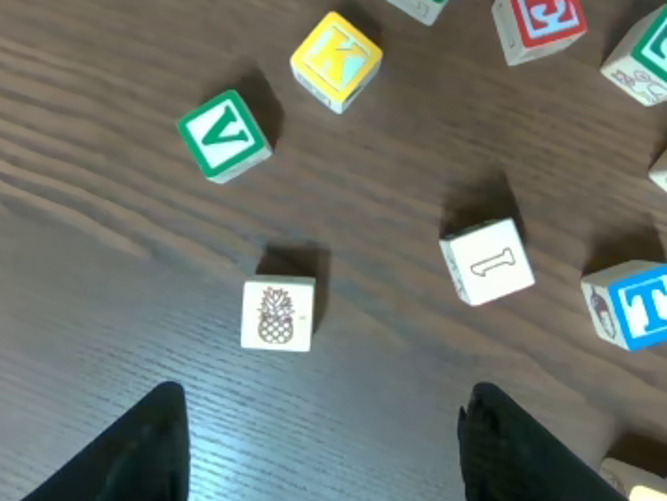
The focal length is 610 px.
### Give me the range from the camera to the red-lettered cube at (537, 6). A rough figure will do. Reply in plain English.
The depth of the red-lettered cube at (537, 6) is 264mm.

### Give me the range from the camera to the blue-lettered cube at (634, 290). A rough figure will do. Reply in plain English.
The depth of the blue-lettered cube at (634, 290) is 260mm.

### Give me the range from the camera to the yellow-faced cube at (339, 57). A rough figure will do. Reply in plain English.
The depth of the yellow-faced cube at (339, 57) is 265mm.

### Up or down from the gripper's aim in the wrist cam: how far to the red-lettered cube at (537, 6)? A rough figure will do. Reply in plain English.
The vertical component of the red-lettered cube at (537, 6)'s offset from the gripper axis, in the wrist image, is 34mm up.

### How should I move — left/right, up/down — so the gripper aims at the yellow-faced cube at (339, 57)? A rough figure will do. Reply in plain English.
To aim the arm at the yellow-faced cube at (339, 57), jog it 9mm right and 13mm up.

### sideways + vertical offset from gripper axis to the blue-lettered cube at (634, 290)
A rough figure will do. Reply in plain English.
The sideways and vertical offset from the gripper's axis to the blue-lettered cube at (634, 290) is 136mm right and 75mm down.

